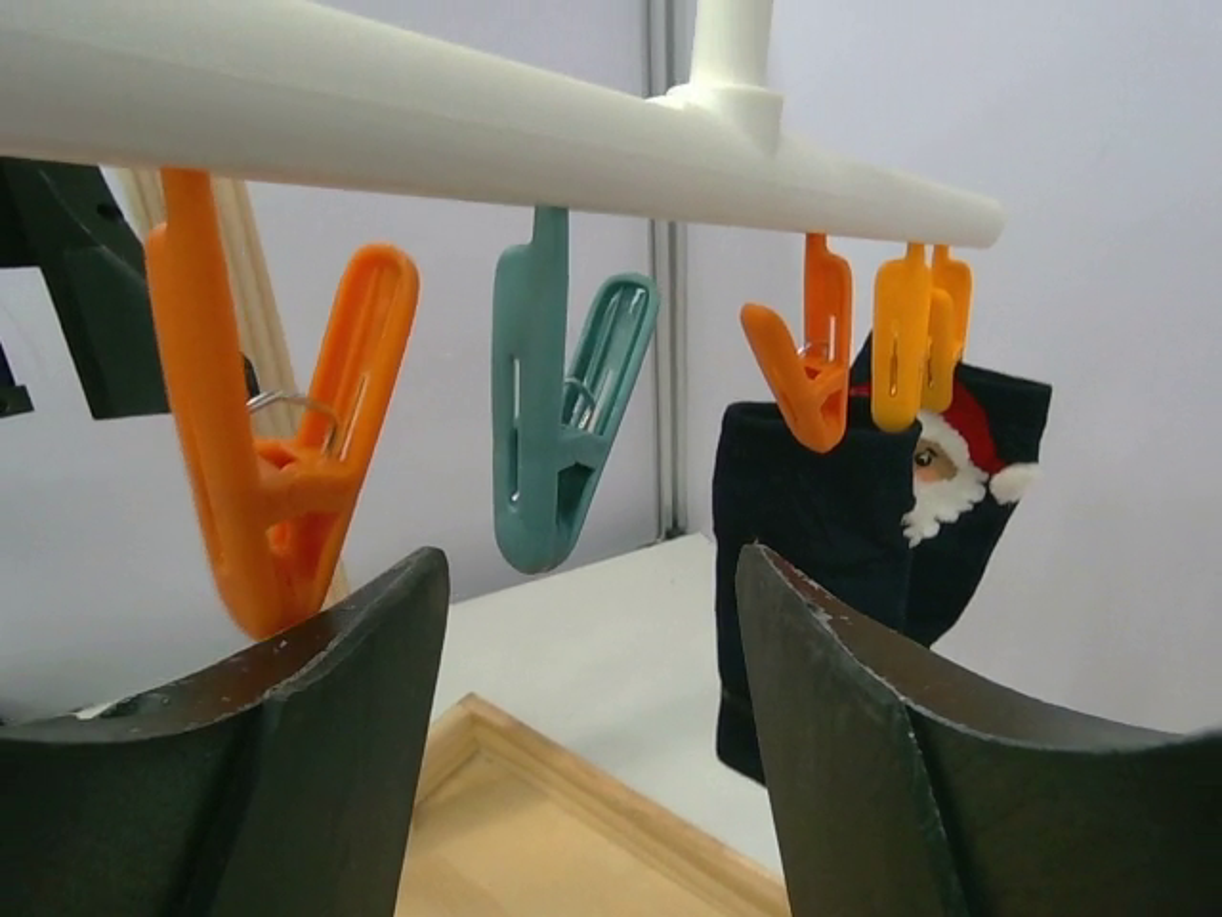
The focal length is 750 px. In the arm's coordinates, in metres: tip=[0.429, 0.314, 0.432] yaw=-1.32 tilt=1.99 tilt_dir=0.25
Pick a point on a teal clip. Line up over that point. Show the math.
Teal clip: pixel (554, 423)
Going straight down, the gripper lands at: (592, 566)
Gap right in the image ≈ -0.006 m
Gap up in the image ≈ -0.005 m, ignoring height (the point only appears above the landing spot because of the viewpoint)
Image right, in the arm's axes = (cos(yaw), sin(yaw)) = (cos(-1.32), sin(-1.32)) = (0.248, -0.969)
Image up, in the arm's axes = (-sin(yaw), cos(yaw)) = (0.969, 0.248)
Move = gap right × image right + gap up × image up = -0.006 × (0.248, -0.969) + (-0.005) × (0.969, 0.248) = (-0.006, 0.005) m
New position = tip + move = (0.429, 0.314) + (-0.006, 0.005) = (0.423, 0.319) m
Distance to move = √((-0.006)² + 0.005²) = 0.008 m
Lined up already (within 0.02 m)? 0.008 < 0.02, so yes
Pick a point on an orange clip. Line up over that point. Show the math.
Orange clip: pixel (275, 480)
Going straight down, the gripper lands at: (592, 566)
Gap right in the image ≈ -0.039 m
Gap up in the image ≈ -0.041 m, ignoring height (the point only appears above the landing spot because of the viewpoint)
Image right, in the arm's axes = (cos(yaw), sin(yaw)) = (cos(-1.32), sin(-1.32)) = (0.248, -0.969)
Image up, in the arm's axes = (-sin(yaw), cos(yaw)) = (0.969, 0.248)
Move = gap right × image right + gap up × image up = -0.039 × (0.248, -0.969) + (-0.041) × (0.969, 0.248) = (-0.049, 0.028) m
New position = tip + move = (0.429, 0.314) + (-0.049, 0.028) = (0.380, 0.342) m
Distance to move = √((-0.049)² + 0.028²) = 0.056 m
Lined up already (within 0.02 m)? 0.056 ≥ 0.02, so no
